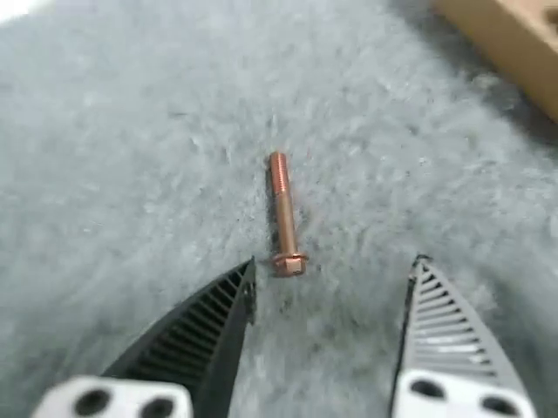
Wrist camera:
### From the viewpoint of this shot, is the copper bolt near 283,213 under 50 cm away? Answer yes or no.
Yes

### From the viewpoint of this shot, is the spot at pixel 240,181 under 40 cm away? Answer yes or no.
Yes

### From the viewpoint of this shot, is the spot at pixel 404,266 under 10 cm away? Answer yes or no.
No

